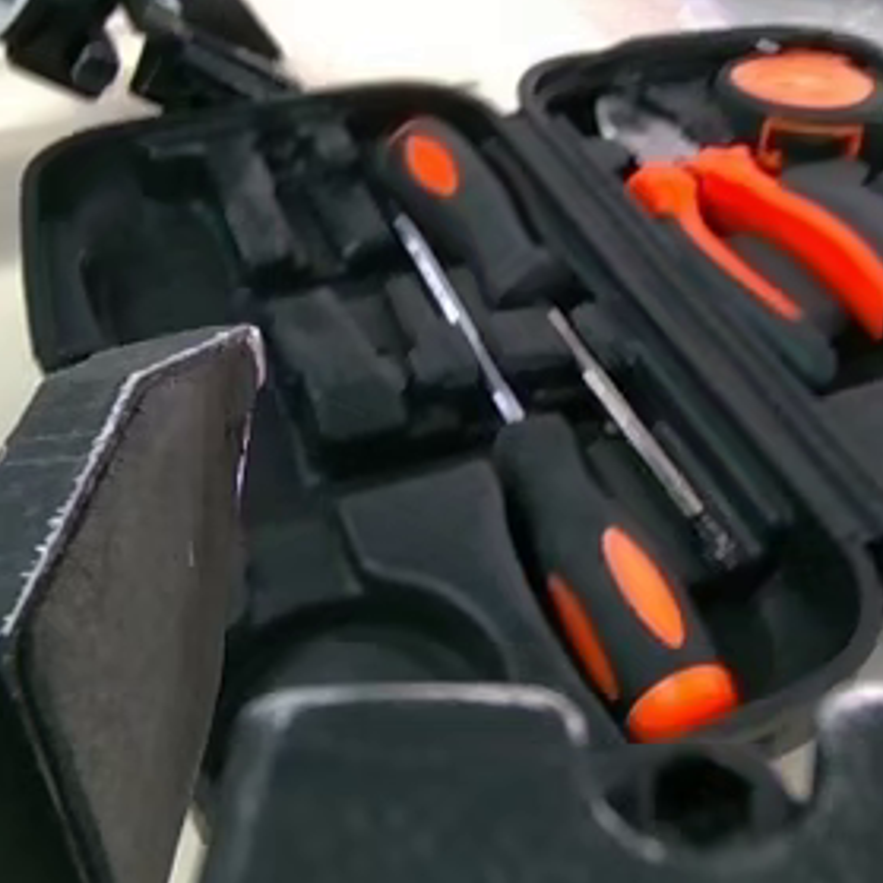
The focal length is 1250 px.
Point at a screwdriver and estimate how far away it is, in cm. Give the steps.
Position in the image: (435, 172)
Edges: (435, 246), (501, 186)
Size in the image = sqrt((501 - 435)^2 + (246 - 186)^2) = 89 px
Physical size: about 2.6 cm
Distance = focal length * physical size / size in the image = 1250 * 2.6 / 89 = 36.5 cm
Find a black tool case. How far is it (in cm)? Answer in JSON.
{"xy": [238, 213], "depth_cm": 33.9}
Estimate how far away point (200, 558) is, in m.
0.09
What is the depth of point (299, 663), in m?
0.23
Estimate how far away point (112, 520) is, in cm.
7.0
